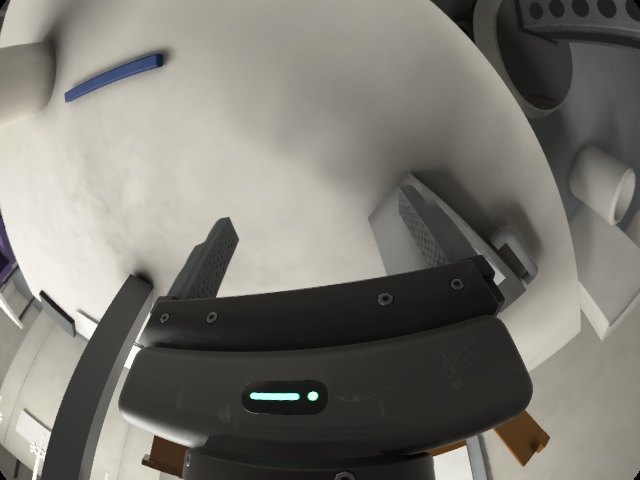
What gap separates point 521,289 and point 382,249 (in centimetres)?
26.9

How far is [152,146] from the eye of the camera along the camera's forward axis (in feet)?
0.55

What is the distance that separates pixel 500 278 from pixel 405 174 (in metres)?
0.11

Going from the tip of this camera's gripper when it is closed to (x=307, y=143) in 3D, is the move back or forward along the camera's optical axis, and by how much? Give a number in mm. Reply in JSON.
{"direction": "forward", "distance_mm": 23}

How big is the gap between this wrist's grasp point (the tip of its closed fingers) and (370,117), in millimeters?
88

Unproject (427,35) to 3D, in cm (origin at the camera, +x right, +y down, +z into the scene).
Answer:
(8.1, -15.5, 11.9)

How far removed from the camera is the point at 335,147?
177 mm

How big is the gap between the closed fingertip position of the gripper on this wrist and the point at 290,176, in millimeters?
56

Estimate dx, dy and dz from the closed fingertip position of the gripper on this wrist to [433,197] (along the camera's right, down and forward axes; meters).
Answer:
(0.084, -0.013, 0.000)

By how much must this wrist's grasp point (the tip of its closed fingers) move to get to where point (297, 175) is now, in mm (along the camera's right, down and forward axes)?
(-14, -36, 39)

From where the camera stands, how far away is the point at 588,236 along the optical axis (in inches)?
34.29

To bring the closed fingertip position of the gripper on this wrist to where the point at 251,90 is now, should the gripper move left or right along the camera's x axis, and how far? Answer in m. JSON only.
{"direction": "left", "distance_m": 0.047}

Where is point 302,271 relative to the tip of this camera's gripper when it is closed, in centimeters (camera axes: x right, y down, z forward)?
(-1.4, 5.1, 10.0)

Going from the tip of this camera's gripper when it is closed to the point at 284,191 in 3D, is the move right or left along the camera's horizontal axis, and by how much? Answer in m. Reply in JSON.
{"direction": "left", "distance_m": 0.026}

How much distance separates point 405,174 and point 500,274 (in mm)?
111

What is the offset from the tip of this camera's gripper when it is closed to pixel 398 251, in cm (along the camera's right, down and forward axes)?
(5.7, 2.5, 0.1)

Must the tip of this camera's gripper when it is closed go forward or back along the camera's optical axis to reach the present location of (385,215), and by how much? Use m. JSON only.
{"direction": "forward", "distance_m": 0.036}

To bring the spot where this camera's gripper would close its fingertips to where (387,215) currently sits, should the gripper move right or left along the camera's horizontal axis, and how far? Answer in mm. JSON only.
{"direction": "right", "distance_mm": 58}

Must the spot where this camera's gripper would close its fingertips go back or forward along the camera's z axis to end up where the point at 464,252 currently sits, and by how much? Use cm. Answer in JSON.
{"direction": "back", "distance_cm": 7.0}

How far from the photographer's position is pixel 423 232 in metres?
0.11
